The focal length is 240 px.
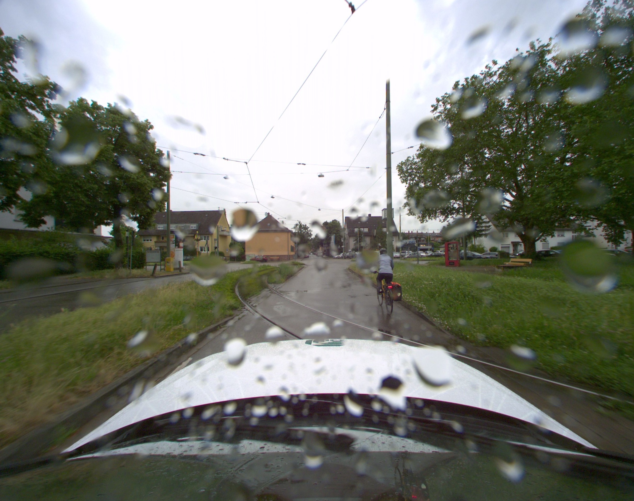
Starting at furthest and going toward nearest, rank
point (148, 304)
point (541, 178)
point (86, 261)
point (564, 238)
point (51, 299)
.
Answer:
1. point (564, 238)
2. point (86, 261)
3. point (541, 178)
4. point (51, 299)
5. point (148, 304)

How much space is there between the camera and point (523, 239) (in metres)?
23.2

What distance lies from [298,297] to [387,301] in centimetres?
343

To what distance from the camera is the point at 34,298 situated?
363 inches

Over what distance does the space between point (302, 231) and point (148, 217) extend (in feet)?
201

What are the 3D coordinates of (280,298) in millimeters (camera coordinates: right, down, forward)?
(-1399, 1656, 8056)

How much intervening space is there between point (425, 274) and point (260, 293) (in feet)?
24.0

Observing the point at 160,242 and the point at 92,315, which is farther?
the point at 160,242

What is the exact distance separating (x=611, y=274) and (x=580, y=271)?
211 cm

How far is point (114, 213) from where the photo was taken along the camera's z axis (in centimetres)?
1774

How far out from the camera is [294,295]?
8599 millimetres

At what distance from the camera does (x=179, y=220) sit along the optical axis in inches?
2418

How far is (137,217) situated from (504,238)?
236 feet

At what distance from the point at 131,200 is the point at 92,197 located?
147 inches

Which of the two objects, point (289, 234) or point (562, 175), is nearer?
point (562, 175)

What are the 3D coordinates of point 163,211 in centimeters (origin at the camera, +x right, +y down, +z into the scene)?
(-1285, -303, 1934)

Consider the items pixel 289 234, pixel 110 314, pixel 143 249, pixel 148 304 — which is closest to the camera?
pixel 110 314

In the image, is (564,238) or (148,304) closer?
(148,304)

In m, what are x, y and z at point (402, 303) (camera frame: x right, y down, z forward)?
(1.92, 1.27, 5.60)

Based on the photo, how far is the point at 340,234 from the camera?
71292mm

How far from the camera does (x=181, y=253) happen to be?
83.0 ft

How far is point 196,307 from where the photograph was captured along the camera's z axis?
577 cm

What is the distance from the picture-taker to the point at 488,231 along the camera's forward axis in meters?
63.0
